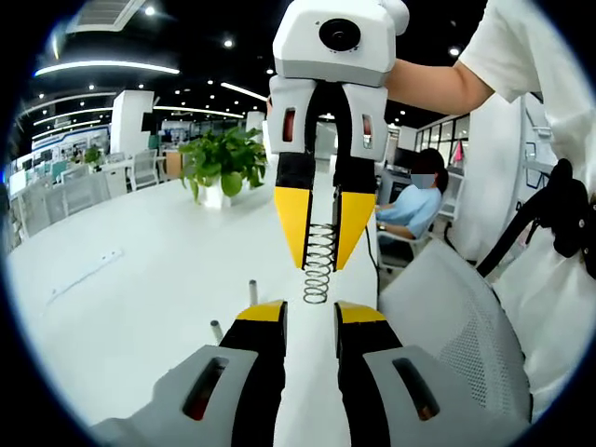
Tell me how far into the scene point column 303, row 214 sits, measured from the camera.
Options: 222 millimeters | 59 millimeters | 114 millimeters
114 millimeters
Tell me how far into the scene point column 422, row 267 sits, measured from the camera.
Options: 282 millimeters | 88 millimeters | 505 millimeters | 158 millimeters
282 millimeters
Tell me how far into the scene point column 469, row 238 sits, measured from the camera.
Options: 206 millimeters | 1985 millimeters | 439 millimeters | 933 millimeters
1985 millimeters
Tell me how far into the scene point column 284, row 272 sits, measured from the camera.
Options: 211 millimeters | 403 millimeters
403 millimeters
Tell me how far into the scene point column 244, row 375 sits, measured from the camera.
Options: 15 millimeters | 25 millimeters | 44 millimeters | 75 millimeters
44 millimeters
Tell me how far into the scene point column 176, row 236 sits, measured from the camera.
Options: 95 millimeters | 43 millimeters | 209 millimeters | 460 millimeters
460 millimeters
